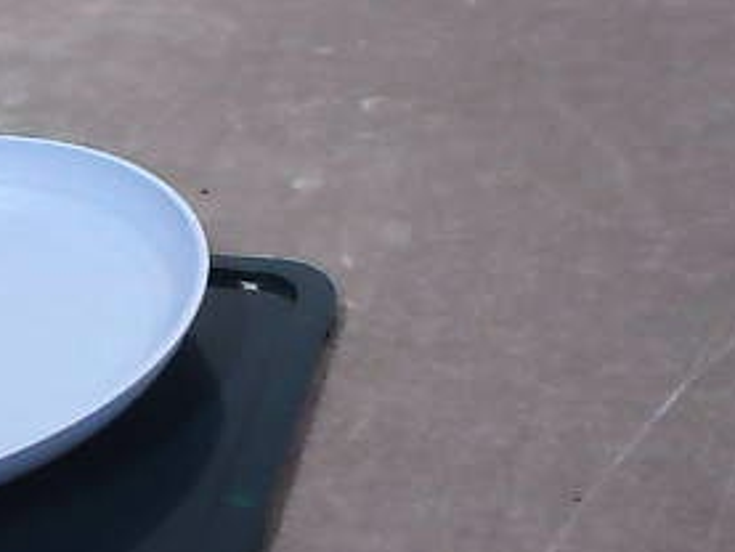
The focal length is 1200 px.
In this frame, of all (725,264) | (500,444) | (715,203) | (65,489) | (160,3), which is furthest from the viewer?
(160,3)

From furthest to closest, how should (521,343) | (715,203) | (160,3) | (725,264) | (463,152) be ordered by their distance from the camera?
(160,3), (463,152), (715,203), (725,264), (521,343)

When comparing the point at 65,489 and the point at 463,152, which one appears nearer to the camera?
the point at 65,489

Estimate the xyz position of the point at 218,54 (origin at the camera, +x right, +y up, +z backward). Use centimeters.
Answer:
(-7.5, 11.1, -60.3)

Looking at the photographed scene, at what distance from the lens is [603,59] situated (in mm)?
595

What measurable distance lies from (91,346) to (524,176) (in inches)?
7.87

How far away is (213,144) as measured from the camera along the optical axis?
1.671 ft

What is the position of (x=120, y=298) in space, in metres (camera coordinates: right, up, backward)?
(-0.078, -0.007, -0.375)

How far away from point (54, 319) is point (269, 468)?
0.101 m

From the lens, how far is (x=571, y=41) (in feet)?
2.024

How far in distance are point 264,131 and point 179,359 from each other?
183 millimetres

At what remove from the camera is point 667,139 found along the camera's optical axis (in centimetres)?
51.5

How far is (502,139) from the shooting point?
0.514 meters

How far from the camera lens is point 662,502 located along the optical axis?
31.9 centimetres

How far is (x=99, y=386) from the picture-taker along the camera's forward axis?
1.119ft

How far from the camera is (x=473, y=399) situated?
35.5 cm

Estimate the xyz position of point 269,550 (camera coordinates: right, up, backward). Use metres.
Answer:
(-0.024, -0.069, -0.298)

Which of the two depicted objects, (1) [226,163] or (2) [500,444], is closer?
(2) [500,444]

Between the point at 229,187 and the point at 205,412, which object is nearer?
the point at 205,412

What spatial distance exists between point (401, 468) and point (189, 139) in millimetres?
232

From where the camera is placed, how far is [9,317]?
37.3cm

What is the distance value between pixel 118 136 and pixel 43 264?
0.132 metres

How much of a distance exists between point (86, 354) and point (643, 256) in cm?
19.7
